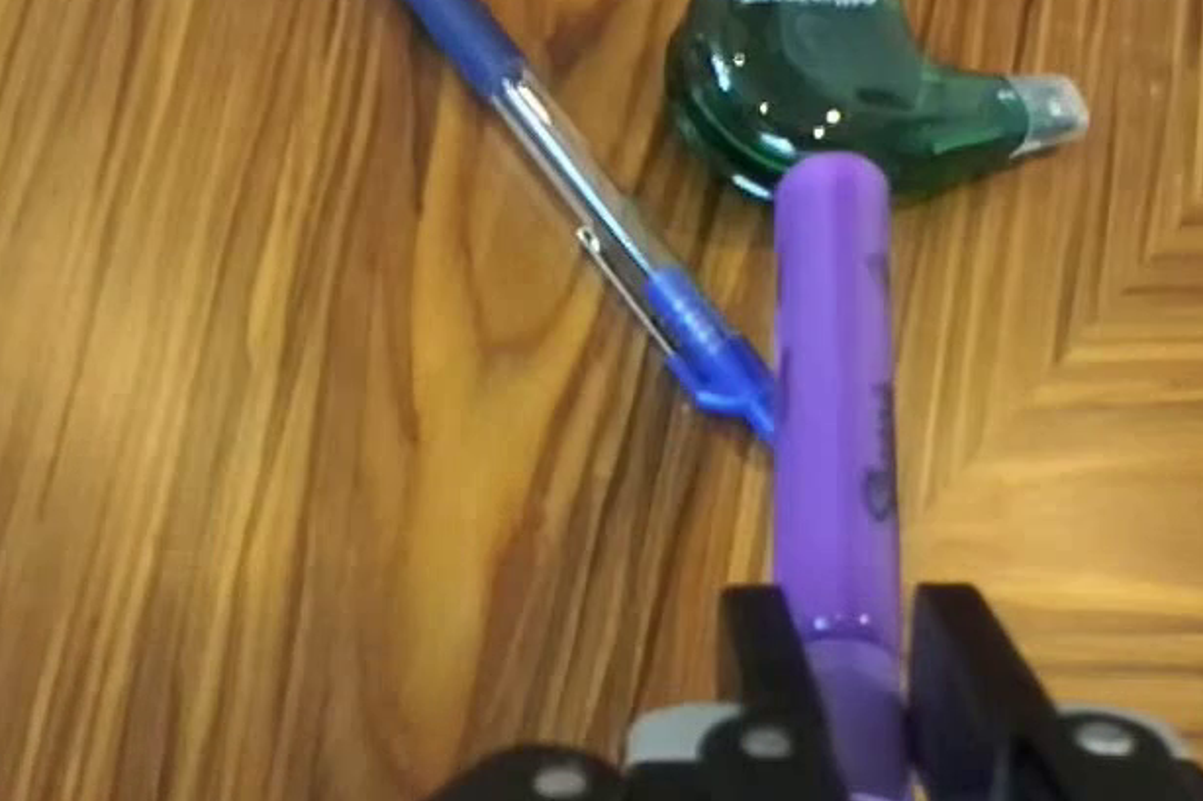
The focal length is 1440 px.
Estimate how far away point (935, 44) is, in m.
0.293
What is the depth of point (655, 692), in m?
0.237
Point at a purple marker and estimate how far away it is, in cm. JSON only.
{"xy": [833, 192], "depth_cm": 19.8}
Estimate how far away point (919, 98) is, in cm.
26.2
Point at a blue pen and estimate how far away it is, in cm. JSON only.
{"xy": [712, 359], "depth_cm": 24.9}
